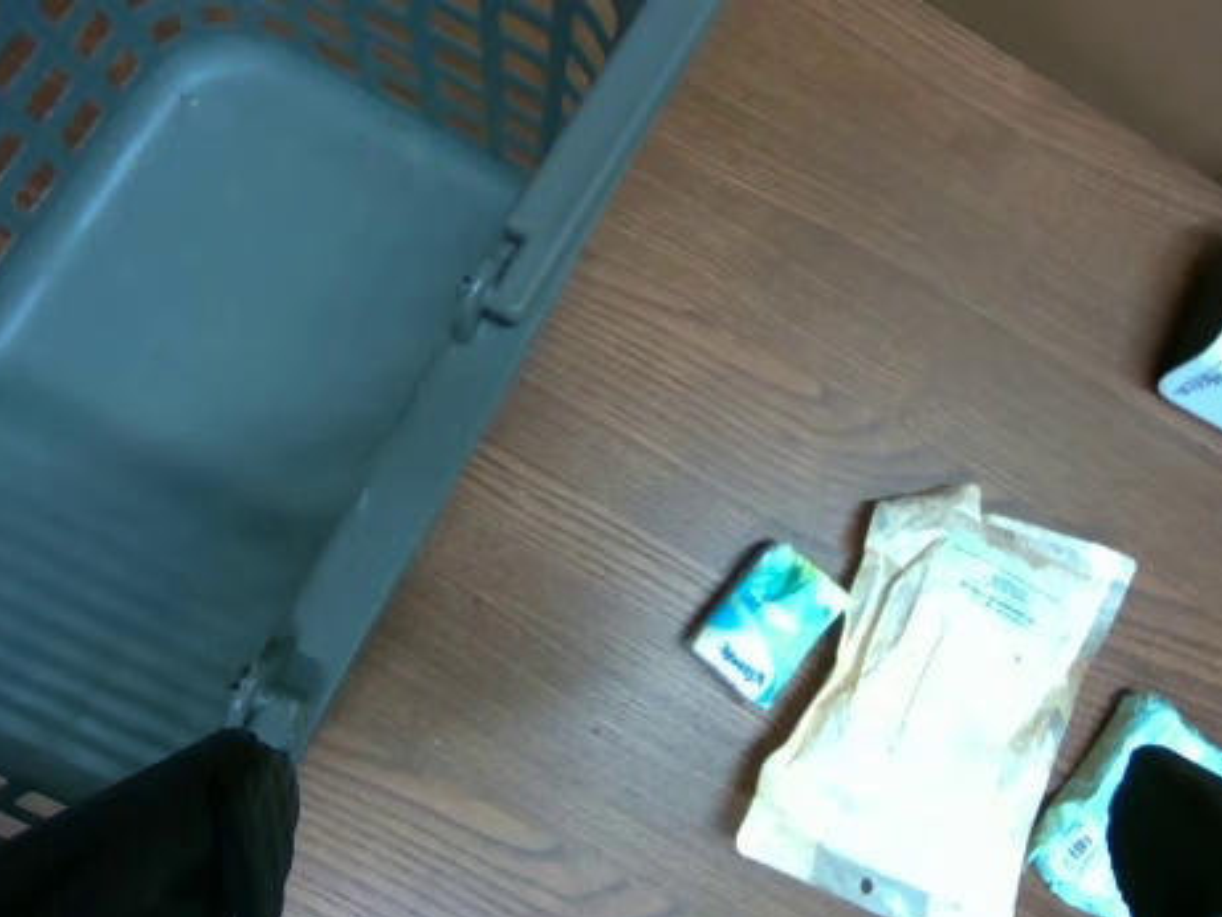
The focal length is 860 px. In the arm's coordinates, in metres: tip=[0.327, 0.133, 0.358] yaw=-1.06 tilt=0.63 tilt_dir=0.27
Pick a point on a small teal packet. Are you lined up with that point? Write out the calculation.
Small teal packet: pixel (780, 608)
Where the gripper would land, going straight down: (572, 648)
Gap right in the image ≈ 0.104 m
Gap up in the image ≈ 0.022 m
Image right, in the arm's axes = (cos(yaw), sin(yaw)) = (cos(-1.06), sin(-1.06)) = (0.489, -0.872)
Image up, in the arm's axes = (-sin(yaw), cos(yaw)) = (0.872, 0.489)
Move = gap right × image right + gap up × image up = 0.104 × (0.489, -0.872) + 0.022 × (0.872, 0.489) = (0.070, -0.080) m
New position = tip + move = (0.327, 0.133) + (0.070, -0.080) = (0.397, 0.053) m
Distance to move = √(0.070² + (-0.080)²) = 0.106 m
Lined up (within 0.02 m)? 0.106 ≥ 0.02, so no
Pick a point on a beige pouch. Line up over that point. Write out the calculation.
Beige pouch: pixel (905, 780)
Where the gripper would land, going straight down: (572, 648)
Gap right in the image ≈ 0.168 m
Gap up in the image ≈ -0.064 m
Image right, in the arm's axes = (cos(yaw), sin(yaw)) = (cos(-1.06), sin(-1.06)) = (0.489, -0.872)
Image up, in the arm's axes = (-sin(yaw), cos(yaw)) = (0.872, 0.489)
Move = gap right × image right + gap up × image up = 0.168 × (0.489, -0.872) + (-0.064) × (0.872, 0.489) = (0.026, -0.178) m
New position = tip + move = (0.327, 0.133) + (0.026, -0.178) = (0.353, -0.045) m
Distance to move = √(0.026² + (-0.178)²) = 0.180 m
Lined up before the move (within 0.02 m)? 0.180 ≥ 0.02, so no
